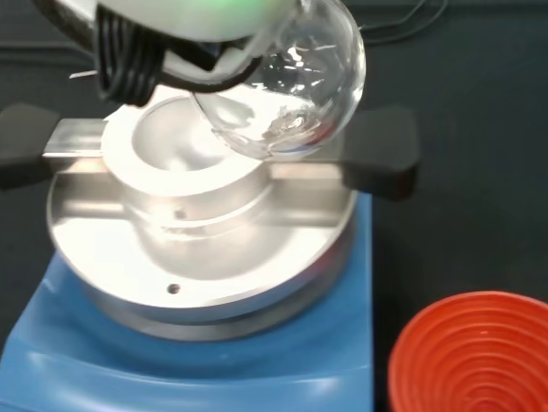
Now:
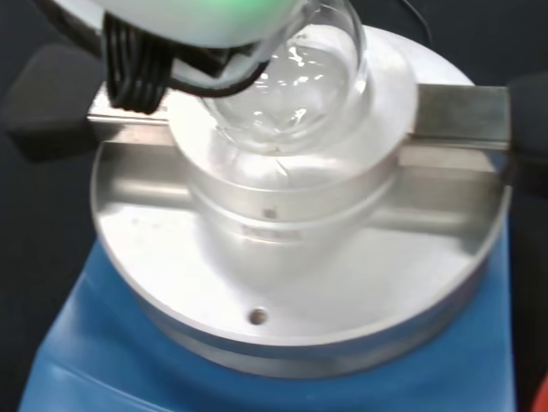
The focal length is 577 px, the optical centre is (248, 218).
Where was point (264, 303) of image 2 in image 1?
[179, 279]
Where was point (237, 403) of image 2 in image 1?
[165, 363]
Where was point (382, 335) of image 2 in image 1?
[265, 297]
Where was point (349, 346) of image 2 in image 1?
[242, 307]
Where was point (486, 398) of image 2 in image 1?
[349, 344]
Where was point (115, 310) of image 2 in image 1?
[69, 305]
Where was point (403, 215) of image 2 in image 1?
[281, 213]
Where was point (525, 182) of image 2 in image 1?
[359, 183]
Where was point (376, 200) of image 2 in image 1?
[259, 203]
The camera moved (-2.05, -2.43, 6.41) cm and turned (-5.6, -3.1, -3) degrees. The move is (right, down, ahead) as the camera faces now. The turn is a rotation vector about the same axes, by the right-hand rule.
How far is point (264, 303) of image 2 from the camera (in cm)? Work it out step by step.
In image 1: (179, 279)
Lens distortion: small
Without the rotation = (179, 279) rotated by (5.6, 3.1, 3) degrees = (209, 219)
Shift in y = 219 - 303 = -84 px
Pixels from centre = 219 - 218 = 1 px
Depth = (focal length × move down - pixels from centre × move ahead) / shift = (577 × (-2.43) - 1 × 6.41) / (-84) = (-1402.11 - 6.41) / (-84) = -1408.52 / (-84) = 16.8 cm
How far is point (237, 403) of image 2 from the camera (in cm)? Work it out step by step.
In image 1: (165, 363)
Lens distortion: small
Without the rotation = (165, 363) rotated by (5.6, 3.1, 3) degrees = (192, 300)
Shift in y = 300 - 403 = -103 px
Pixels from centre = 300 - 218 = 82 px
Depth = (focal length × move down - pixels from centre × move ahead) / shift = (577 × (-2.43) - 82 × 6.41) / (-103) = (-1402.11 - 525.62) / (-103) = -1927.73 / (-103) = 18.7 cm
